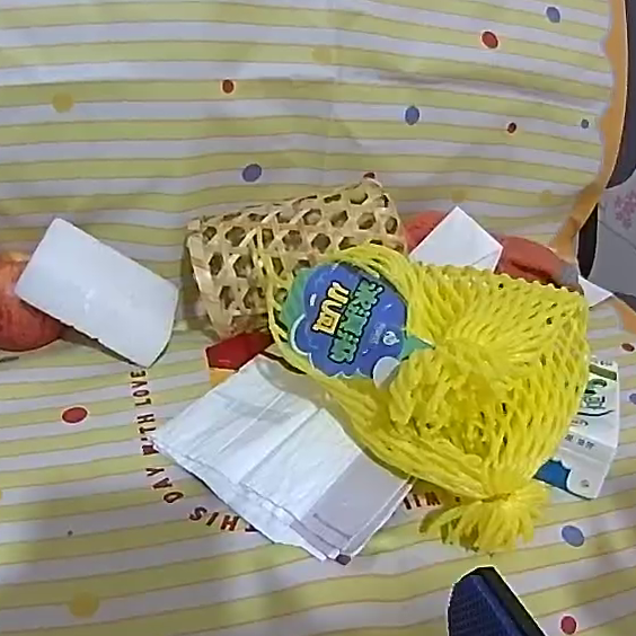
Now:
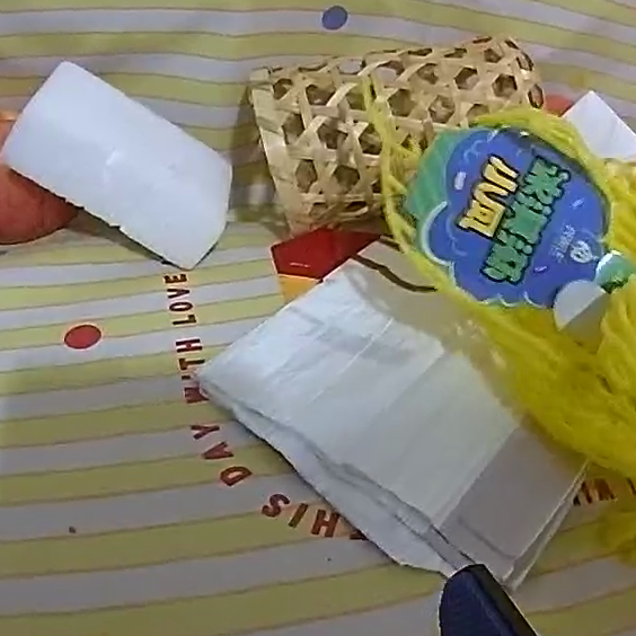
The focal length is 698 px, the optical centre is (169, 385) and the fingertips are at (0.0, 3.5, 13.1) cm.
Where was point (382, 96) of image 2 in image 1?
[278, 237]
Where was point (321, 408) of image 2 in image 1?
[231, 453]
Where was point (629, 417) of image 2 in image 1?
[427, 443]
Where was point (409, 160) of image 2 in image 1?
[284, 287]
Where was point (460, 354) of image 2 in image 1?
[325, 411]
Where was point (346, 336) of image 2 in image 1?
[250, 407]
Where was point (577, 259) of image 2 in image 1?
[387, 343]
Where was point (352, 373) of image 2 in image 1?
[251, 430]
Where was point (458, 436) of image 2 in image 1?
[319, 463]
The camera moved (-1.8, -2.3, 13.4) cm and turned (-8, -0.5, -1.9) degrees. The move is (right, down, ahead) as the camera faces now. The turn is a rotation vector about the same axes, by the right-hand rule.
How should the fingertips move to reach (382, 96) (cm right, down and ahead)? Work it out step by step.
Same point in image 1: (278, 237)
Lens distortion: too large to triangulate
Depth by eye ≈ 28.5 cm
Right of the camera ≈ 9.6 cm
Down from the camera ≈ -13.0 cm
Offset = (right, down, depth) − fingertips = (9.6, -13.0, 28.5) − (0.0, 3.5, 13.1) = (9.6, -16.5, 15.4) cm
Would closing now pinch that exact spot? no
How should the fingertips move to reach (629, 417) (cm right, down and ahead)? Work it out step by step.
Same point in image 1: (427, 443)
Lens distortion: too large to triangulate
Depth by eye ≈ 17.5 cm
Right of the camera ≈ 13.7 cm
Down from the camera ≈ 1.0 cm
Offset = (right, down, depth) − fingertips = (13.7, 1.0, 17.5) − (0.0, 3.5, 13.1) = (13.7, -2.5, 4.4) cm
Would closing now pinch that exact spot? no
